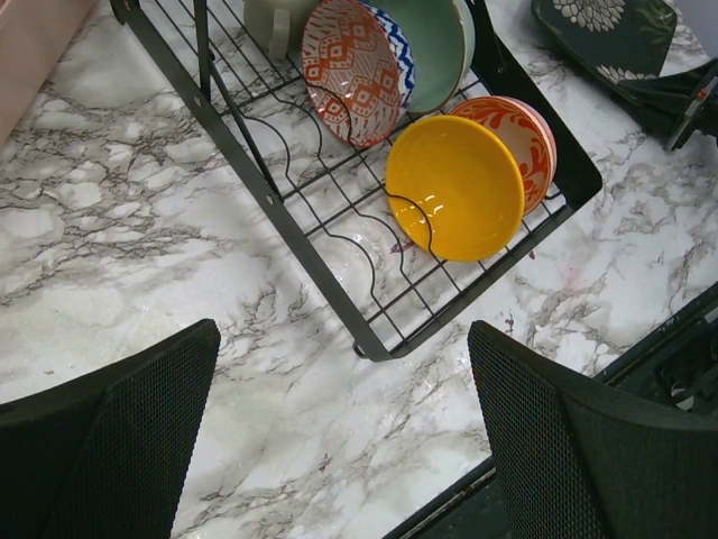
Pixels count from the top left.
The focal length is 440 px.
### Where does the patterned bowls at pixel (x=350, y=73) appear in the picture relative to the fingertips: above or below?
Above.

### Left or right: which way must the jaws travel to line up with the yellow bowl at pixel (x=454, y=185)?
Right.

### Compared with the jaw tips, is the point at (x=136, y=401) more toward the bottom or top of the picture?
Bottom.

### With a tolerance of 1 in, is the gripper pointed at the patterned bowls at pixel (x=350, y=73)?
No.

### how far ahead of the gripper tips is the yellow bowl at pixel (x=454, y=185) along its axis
21.5 cm.

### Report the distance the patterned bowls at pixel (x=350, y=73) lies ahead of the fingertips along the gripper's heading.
31.9 cm.

